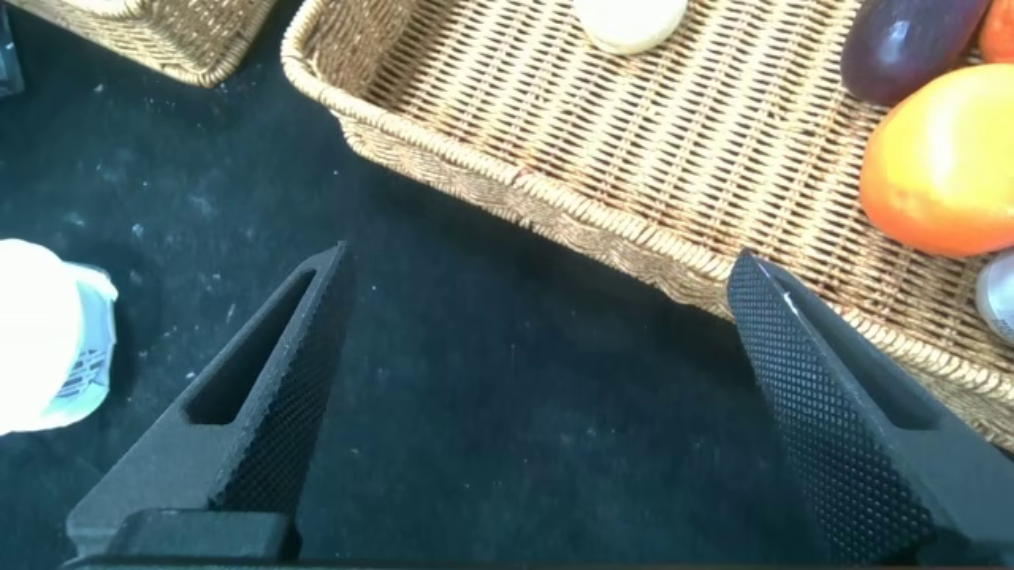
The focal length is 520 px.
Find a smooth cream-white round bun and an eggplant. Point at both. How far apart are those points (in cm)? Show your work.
Smooth cream-white round bun: pixel (628, 24), depth ~ 25.7 cm
Eggplant: pixel (910, 34), depth ~ 21.3 cm
Gap in the image plane ~ 11.1 cm
Depth gap = 25.7 - 21.3 = 4.4 cm
Straight-line distance = sqrt(gap in the image plane**2 + depth gap**2) = sqrt(11.1**2 + 4.4**2) = 11.9 cm
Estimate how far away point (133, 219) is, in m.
0.312
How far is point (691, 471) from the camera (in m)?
0.235
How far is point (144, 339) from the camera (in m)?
0.294
